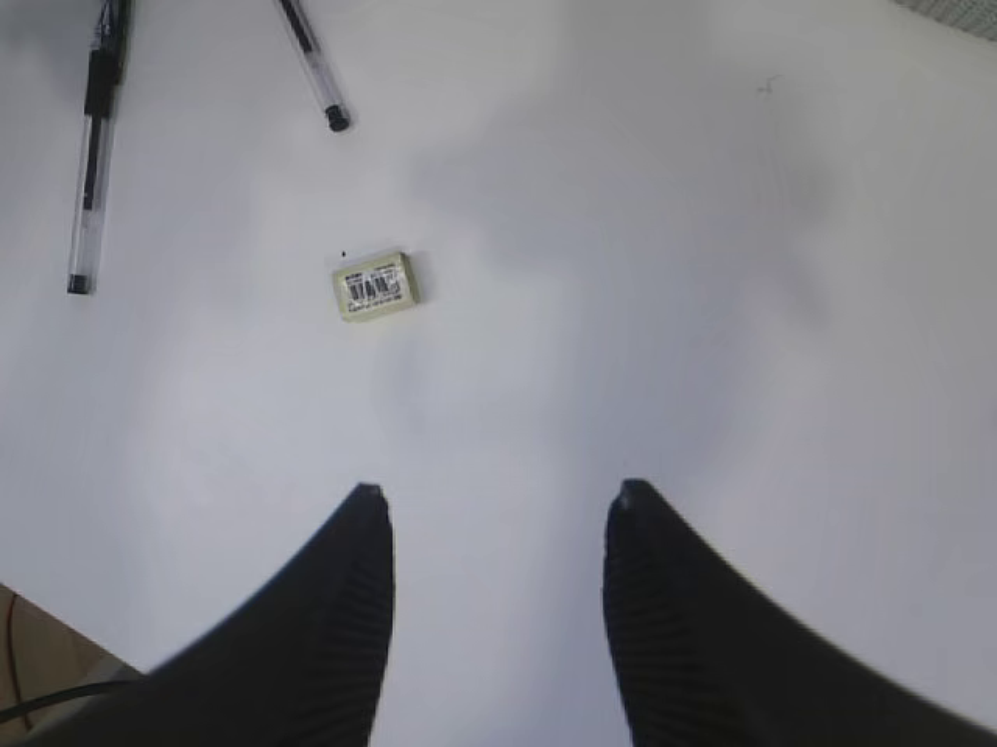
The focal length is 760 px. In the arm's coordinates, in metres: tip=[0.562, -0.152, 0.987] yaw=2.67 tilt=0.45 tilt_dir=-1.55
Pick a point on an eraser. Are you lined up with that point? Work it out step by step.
Eraser: at (377, 288)
Spot straight below the gripper: (592, 391)
Gap right in the picture ≈ -0.089 m
Gap up in the picture ≈ 0.043 m
Picture right, in the arm's axes = (cos(yaw), sin(yaw)) = (cos(2.67), sin(2.67)) = (-0.891, 0.454)
Picture up, in the arm's axes = (-sin(yaw), cos(yaw)) = (-0.454, -0.891)
Move = gap right * picture right + gap up * picture up = -0.089 * (-0.891, 0.454) + 0.043 * (-0.454, -0.891) = (0.060, -0.079) m
Target = tip + move = (0.562, -0.152) + (0.060, -0.079) = (0.622, -0.231) m
Length of the move = sqrt(0.060^2 + (-0.079)^2) = 0.099 m
Lined up (within 0.02 m)? 0.099 >= 0.02, so no
